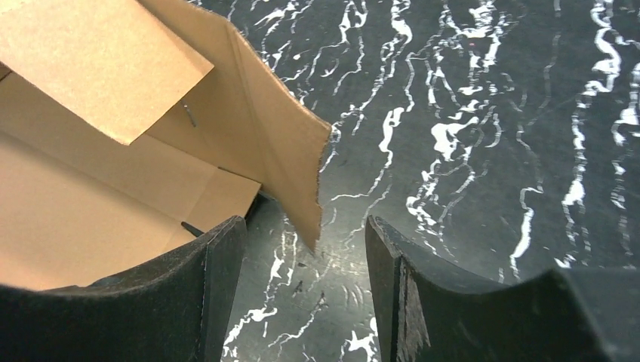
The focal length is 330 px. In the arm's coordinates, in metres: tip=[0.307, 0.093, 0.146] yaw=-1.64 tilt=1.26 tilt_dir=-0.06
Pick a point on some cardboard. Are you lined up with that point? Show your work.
Cardboard: pixel (152, 53)
Where the gripper would land if lowered straight down: (313, 265)
Offset right in the picture: about -0.061 m
Offset up in the picture: about 0.062 m
Picture right, in the arm's axes = (cos(yaw), sin(yaw)) = (cos(-1.64), sin(-1.64)) = (-0.069, -0.998)
Picture up, in the arm's axes = (-sin(yaw), cos(yaw)) = (0.998, -0.069)
Move = offset right * picture right + offset up * picture up = -0.061 * (-0.069, -0.998) + 0.062 * (0.998, -0.069) = (0.066, 0.057) m
Target = tip + move = (0.307, 0.093) + (0.066, 0.057) = (0.373, 0.150) m
Distance to move = sqrt(0.066^2 + 0.057^2) = 0.087 m
Lined up (within 0.02 m)? 0.087 >= 0.02, so no
